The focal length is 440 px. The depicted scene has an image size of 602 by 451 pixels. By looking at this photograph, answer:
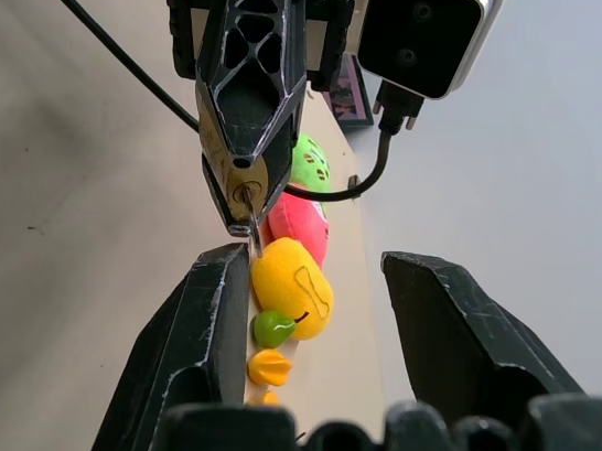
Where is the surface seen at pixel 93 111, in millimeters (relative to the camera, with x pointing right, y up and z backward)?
(-122, 67, -254)

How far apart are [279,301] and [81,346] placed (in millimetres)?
185

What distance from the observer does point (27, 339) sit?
181mm

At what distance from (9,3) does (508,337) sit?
0.269 meters

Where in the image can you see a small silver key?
[254,231]

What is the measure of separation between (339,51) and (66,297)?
0.165m

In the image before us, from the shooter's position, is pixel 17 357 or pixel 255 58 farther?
pixel 17 357

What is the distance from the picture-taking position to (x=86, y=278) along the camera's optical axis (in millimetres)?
218

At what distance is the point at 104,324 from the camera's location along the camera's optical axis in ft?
0.725

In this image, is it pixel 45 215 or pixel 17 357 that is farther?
pixel 45 215

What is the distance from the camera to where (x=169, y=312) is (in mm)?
70

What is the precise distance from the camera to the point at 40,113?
0.720ft

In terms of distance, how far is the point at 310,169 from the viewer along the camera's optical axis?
0.492 meters

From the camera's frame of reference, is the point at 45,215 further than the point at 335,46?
Yes

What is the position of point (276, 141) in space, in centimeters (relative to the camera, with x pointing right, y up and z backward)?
(-0.6, 2.1, -11.2)

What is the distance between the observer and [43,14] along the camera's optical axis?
0.779 ft

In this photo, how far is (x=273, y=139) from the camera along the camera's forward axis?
0.109 meters

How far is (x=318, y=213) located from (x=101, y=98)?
231mm
